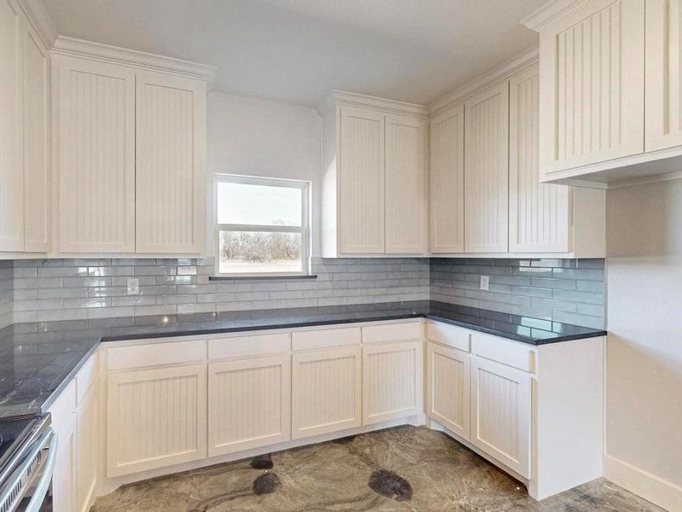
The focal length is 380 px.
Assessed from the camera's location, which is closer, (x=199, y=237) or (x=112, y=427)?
(x=112, y=427)

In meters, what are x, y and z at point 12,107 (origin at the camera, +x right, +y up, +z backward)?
(-1.49, 0.67, -1.68)

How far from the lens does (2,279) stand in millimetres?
2215

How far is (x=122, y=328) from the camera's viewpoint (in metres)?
2.30

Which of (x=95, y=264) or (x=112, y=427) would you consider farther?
(x=95, y=264)

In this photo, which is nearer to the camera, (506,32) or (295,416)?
(506,32)

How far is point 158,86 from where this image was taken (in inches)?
96.2

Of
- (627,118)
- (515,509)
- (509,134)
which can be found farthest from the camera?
(509,134)

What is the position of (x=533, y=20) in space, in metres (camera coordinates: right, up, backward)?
(1.02, 1.25, -2.05)

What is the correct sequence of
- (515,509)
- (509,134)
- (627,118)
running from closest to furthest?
(627,118) < (515,509) < (509,134)

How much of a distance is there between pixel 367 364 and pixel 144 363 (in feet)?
4.83

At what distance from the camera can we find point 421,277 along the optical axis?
3740 millimetres

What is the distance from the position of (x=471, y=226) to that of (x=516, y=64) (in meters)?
1.10

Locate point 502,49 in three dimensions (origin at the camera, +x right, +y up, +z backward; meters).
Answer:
(0.99, 1.27, -2.36)

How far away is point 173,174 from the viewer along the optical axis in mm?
2489

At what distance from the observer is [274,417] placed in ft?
8.20

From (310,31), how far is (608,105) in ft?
5.15

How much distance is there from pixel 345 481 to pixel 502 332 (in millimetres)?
1302

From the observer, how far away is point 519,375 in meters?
2.20

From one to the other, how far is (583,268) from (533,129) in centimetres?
94

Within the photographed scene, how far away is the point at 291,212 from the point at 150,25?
5.29 ft

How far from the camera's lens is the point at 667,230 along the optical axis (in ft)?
6.86

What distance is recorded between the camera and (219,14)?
78.7 inches
